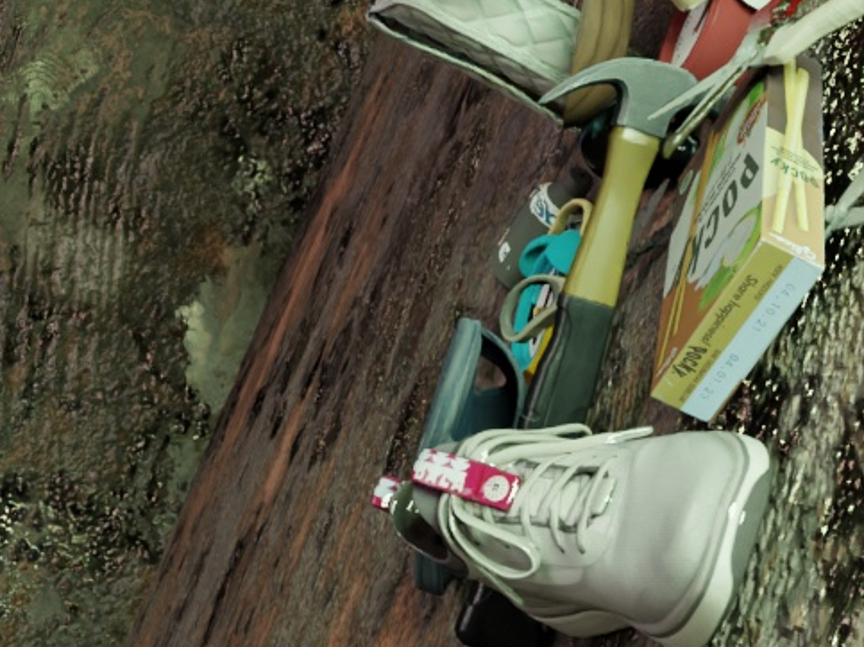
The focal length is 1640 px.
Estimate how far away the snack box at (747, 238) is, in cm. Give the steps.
Edge pixels: (801, 56), (705, 420)
True size across the line of sight ≈ 18.4 cm
Size in pixels = √((801 − 705)² + (420 − 56)²) = 376 px
Distance = focal length × true size ÷ size in pixels = 1640 × 18.4 ÷ 376 = 80.3 cm
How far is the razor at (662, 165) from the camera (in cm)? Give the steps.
Edge pixels: (579, 129), (689, 160)
True size across the line of sight ≈ 7.0 cm
Size in pixels = √((689 − 579)² + (160 − 129)²) = 114 px
Distance = focal length × true size ÷ size in pixels = 1640 × 7.0 ÷ 114 = 100.7 cm
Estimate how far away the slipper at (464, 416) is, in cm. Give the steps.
Edge pixels: (497, 333), (416, 587)
True size across the line of sight ≈ 16.4 cm
Size in pixels = √((497 − 416)² + (587 − 333)²) = 267 px
Distance = focal length × true size ÷ size in pixels = 1640 × 16.4 ÷ 267 = 100.7 cm
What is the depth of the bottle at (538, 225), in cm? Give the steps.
Edge pixels: (586, 168), (496, 277)
True size across the line of sight ≈ 10.1 cm
Size in pixels = √((586 − 496)² + (277 − 168)²) = 141 px
Distance = focal length × true size ÷ size in pixels = 1640 × 10.1 ÷ 141 = 117.5 cm
